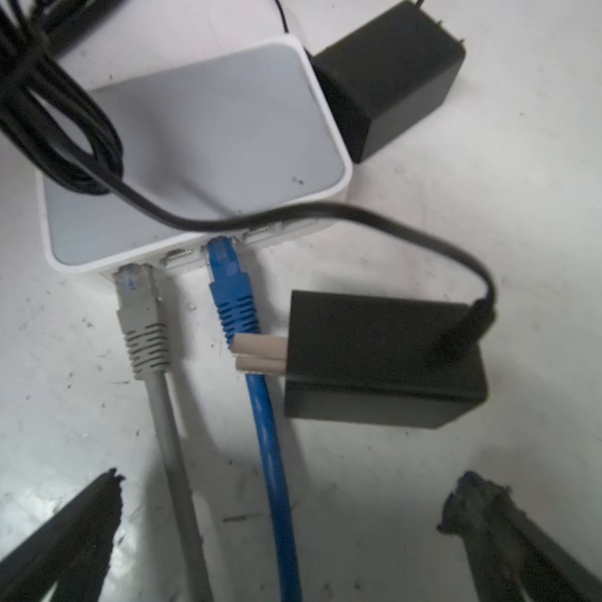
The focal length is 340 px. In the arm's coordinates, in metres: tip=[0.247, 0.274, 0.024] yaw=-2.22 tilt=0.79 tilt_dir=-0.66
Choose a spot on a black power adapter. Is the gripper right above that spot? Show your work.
Black power adapter: at (378, 359)
Spot straight below the gripper: (285, 483)
Offset right in the picture ≈ 0.024 m
Offset up in the picture ≈ 0.031 m
Picture right, in the arm's axes = (cos(yaw), sin(yaw)) = (cos(-2.22), sin(-2.22)) = (-0.605, -0.797)
Picture up, in the arm's axes = (-sin(yaw), cos(yaw)) = (0.797, -0.605)
Move = offset right × picture right + offset up × picture up = 0.024 × (-0.605, -0.797) + 0.031 × (0.797, -0.605) = (0.010, -0.038) m
Goal = tip + move = (0.247, 0.274) + (0.010, -0.038) = (0.257, 0.236) m
Distance to move = √(0.010² + (-0.038)²) = 0.039 m
Lined up (within 0.02 m)? 0.039 ≥ 0.02, so no
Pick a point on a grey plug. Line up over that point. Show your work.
Grey plug: at (141, 302)
Spot straight below the gripper: (285, 483)
Offset right in the picture ≈ -0.047 m
Offset up in the picture ≈ 0.052 m
Picture right, in the arm's axes = (cos(yaw), sin(yaw)) = (cos(-2.22), sin(-2.22)) = (-0.605, -0.797)
Picture up, in the arm's axes = (-sin(yaw), cos(yaw)) = (0.797, -0.605)
Move = offset right × picture right + offset up × picture up = -0.047 × (-0.605, -0.797) + 0.052 × (0.797, -0.605) = (0.070, 0.006) m
Goal = tip + move = (0.247, 0.274) + (0.070, 0.006) = (0.317, 0.280) m
Distance to move = √(0.070² + 0.006²) = 0.070 m
Already lined up (within 0.02 m)? 0.070 ≥ 0.02, so no
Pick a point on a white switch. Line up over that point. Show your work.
White switch: at (206, 146)
Spot straight below the gripper: (285, 483)
Offset right in the picture ≈ -0.027 m
Offset up in the picture ≈ 0.101 m
Picture right, in the arm's axes = (cos(yaw), sin(yaw)) = (cos(-2.22), sin(-2.22)) = (-0.605, -0.797)
Picture up, in the arm's axes = (-sin(yaw), cos(yaw)) = (0.797, -0.605)
Move = offset right × picture right + offset up × picture up = -0.027 × (-0.605, -0.797) + 0.101 × (0.797, -0.605) = (0.097, -0.040) m
Goal = tip + move = (0.247, 0.274) + (0.097, -0.040) = (0.344, 0.234) m
Distance to move = √(0.097² + (-0.040)²) = 0.105 m
Already lined up (within 0.02 m)? 0.105 ≥ 0.02, so no
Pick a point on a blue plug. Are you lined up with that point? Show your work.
Blue plug: at (226, 271)
Spot straight below the gripper: (285, 483)
Offset right in the picture ≈ -0.019 m
Offset up in the picture ≈ 0.062 m
Picture right, in the arm's axes = (cos(yaw), sin(yaw)) = (cos(-2.22), sin(-2.22)) = (-0.605, -0.797)
Picture up, in the arm's axes = (-sin(yaw), cos(yaw)) = (0.797, -0.605)
Move = offset right × picture right + offset up × picture up = -0.019 × (-0.605, -0.797) + 0.062 × (0.797, -0.605) = (0.061, -0.022) m
Goal = tip + move = (0.247, 0.274) + (0.061, -0.022) = (0.308, 0.252) m
Distance to move = √(0.061² + (-0.022)²) = 0.065 m
Lined up (within 0.02 m)? 0.065 ≥ 0.02, so no
